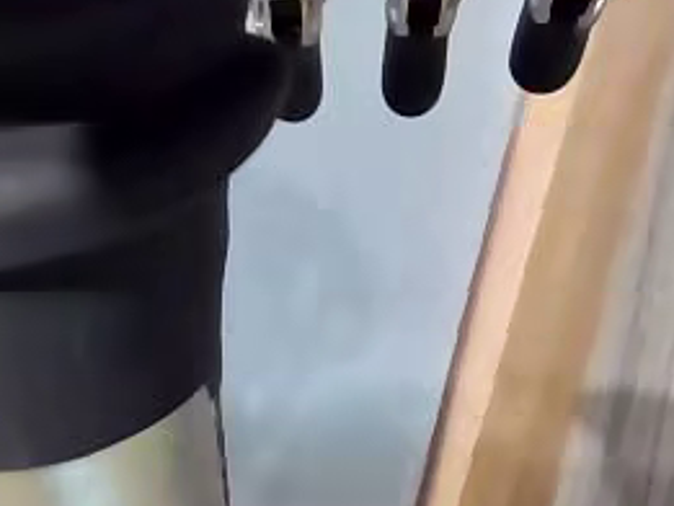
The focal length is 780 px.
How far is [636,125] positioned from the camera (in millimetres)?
635

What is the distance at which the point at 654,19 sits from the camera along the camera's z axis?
0.65 meters

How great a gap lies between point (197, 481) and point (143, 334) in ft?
0.06

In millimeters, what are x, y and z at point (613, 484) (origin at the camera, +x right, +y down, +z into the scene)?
(203, 170, 583)

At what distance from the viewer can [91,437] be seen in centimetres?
6.0

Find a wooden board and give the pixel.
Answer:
[525,331]

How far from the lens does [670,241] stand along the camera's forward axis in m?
0.60

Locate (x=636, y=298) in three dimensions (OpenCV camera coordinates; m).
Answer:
(0.226, 0.035, 0.605)

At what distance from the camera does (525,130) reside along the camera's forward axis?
0.53 m

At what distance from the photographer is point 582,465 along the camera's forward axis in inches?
23.43

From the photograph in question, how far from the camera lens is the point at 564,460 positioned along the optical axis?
60.1cm

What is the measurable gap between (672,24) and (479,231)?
285mm

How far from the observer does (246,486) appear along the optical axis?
11.45 inches

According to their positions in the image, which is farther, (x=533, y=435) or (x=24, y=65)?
(x=533, y=435)

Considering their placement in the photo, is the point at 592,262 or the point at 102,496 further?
the point at 592,262

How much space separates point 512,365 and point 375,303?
0.667 feet

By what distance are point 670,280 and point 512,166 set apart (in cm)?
17.6

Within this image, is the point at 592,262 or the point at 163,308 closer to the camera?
the point at 163,308
